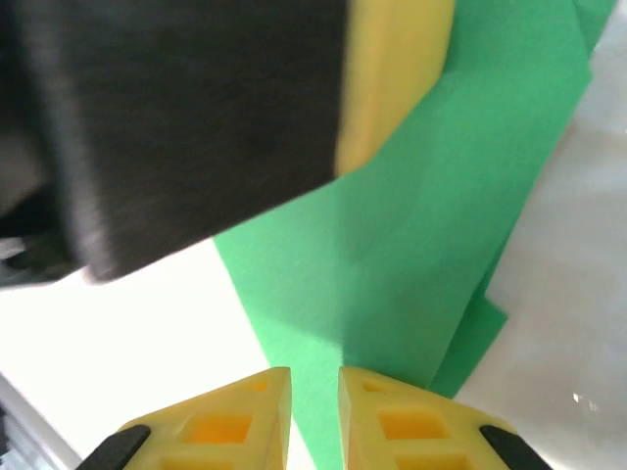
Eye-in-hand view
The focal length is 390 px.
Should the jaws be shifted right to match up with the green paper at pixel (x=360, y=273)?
yep
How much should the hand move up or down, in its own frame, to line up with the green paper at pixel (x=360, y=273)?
Move 2.3 cm up.
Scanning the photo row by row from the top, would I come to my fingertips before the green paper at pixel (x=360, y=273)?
Nope.
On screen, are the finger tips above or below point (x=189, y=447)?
The finger tips appear above point (x=189, y=447) in the photo.
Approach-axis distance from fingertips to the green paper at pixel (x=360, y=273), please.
Around 1.4 cm to go.
